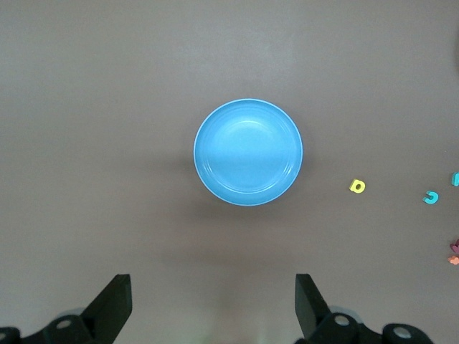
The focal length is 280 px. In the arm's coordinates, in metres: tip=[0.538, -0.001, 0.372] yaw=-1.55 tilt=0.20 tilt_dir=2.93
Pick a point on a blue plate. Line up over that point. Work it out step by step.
Blue plate: pixel (247, 142)
Where the gripper would land: (235, 152)
Gap right in the picture ≈ 0.023 m
Gap up in the picture ≈ 0.018 m
Picture right, in the arm's axes = (cos(yaw), sin(yaw)) = (cos(-1.55), sin(-1.55)) = (0.021, -1.000)
Picture up, in the arm's axes = (-sin(yaw), cos(yaw)) = (1.000, 0.021)
Move = gap right · picture right + gap up · picture up = 0.023 · (0.021, -1.000) + 0.018 · (1.000, 0.021) = (0.018, -0.023) m
New position = tip + move = (0.538, -0.001) + (0.018, -0.023) = (0.556, -0.024) m
Distance to move = √(0.018² + (-0.023)²) = 0.029 m
Lined up before moving (within 0.02 m)? 0.029 ≥ 0.02, so no
